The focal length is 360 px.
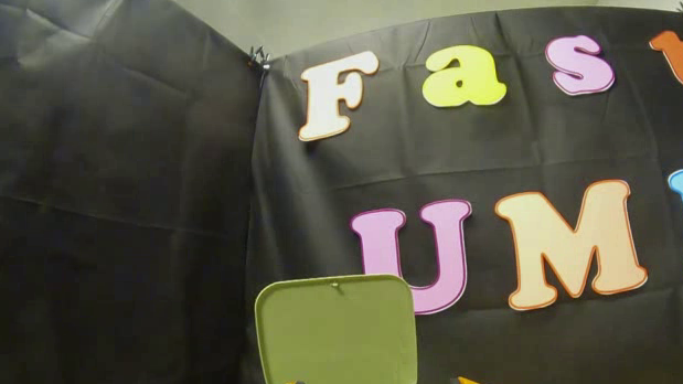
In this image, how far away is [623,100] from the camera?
0.66 meters

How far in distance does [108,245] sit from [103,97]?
0.34m

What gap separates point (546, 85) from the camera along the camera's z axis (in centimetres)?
77.1

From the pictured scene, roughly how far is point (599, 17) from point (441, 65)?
1.872 feet

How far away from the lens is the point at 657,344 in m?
0.48

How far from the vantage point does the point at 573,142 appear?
2.303ft

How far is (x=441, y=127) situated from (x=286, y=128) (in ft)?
1.58

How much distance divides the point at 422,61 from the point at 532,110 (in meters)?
0.37

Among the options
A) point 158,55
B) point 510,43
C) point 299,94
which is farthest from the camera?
point 299,94

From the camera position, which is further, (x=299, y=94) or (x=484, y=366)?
(x=299, y=94)

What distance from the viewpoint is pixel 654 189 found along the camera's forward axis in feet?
1.86

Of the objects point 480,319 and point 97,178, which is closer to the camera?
point 97,178

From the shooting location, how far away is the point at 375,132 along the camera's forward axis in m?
0.95

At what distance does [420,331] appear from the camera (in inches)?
29.97

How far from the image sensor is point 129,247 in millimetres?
619

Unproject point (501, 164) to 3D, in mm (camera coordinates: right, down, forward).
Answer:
(379, -80, 772)

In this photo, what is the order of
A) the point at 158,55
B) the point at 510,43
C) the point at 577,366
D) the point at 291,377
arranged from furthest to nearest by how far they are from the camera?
the point at 510,43 → the point at 158,55 → the point at 577,366 → the point at 291,377

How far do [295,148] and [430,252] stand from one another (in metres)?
0.53

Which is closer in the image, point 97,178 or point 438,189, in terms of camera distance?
point 97,178

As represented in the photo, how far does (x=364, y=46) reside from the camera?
3.511ft

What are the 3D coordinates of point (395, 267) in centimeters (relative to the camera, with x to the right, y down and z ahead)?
(12.9, 20.7, 81.8)

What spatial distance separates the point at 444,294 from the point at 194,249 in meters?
0.61

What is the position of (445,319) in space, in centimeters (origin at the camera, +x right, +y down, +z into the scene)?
(23.9, 33.7, 73.9)
